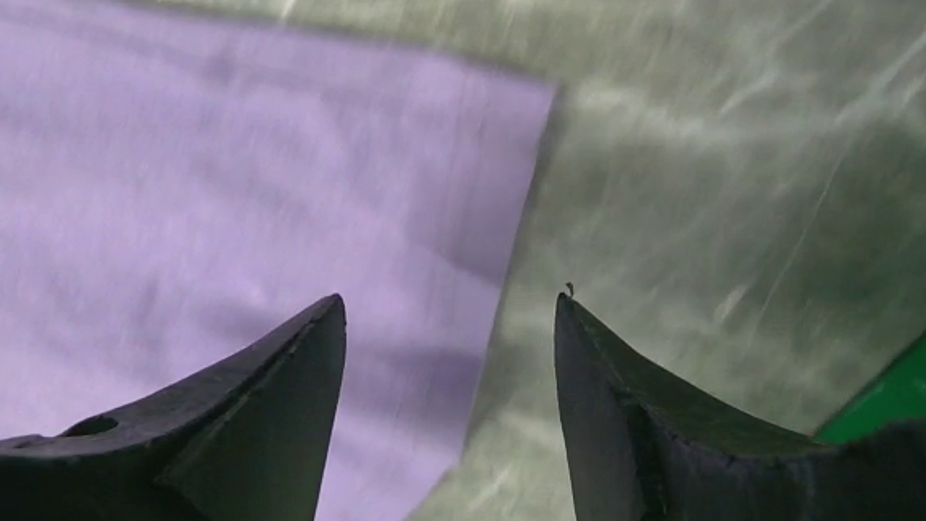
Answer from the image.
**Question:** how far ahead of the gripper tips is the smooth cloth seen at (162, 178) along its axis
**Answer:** 4.2 cm.

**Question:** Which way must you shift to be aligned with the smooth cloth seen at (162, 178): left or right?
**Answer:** Left.

